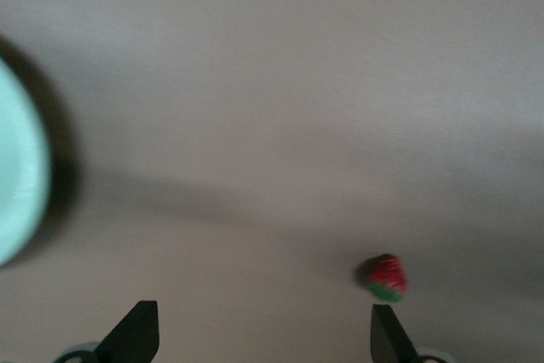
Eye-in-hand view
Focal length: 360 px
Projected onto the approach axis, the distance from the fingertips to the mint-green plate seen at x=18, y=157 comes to 0.109 meters.
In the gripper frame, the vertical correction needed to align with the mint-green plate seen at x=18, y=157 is 0.075 meters up.
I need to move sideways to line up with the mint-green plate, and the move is 0.190 meters to the left.
